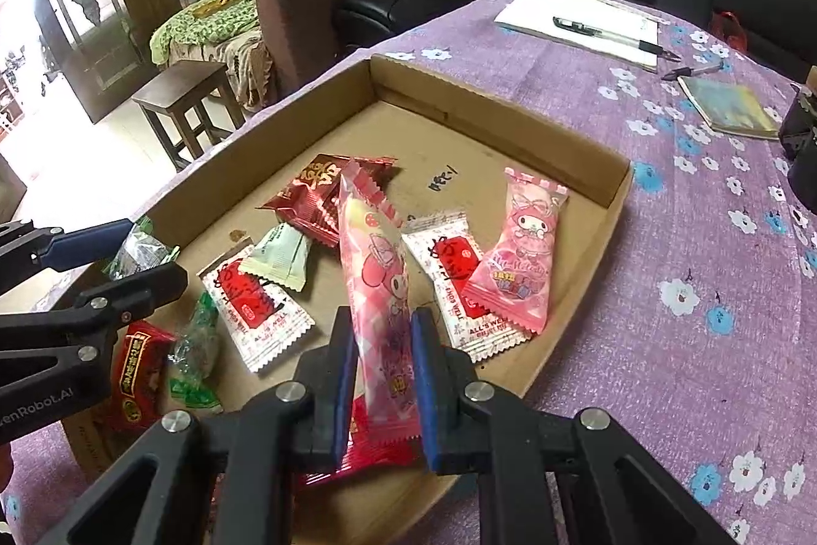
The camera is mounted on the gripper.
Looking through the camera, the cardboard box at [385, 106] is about 28.8 centimeters away.
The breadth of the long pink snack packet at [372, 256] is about 1.8 centimeters.
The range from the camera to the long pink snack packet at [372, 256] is 11.7 centimeters.
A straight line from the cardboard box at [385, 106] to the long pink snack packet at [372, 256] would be 19.8 centimeters long.
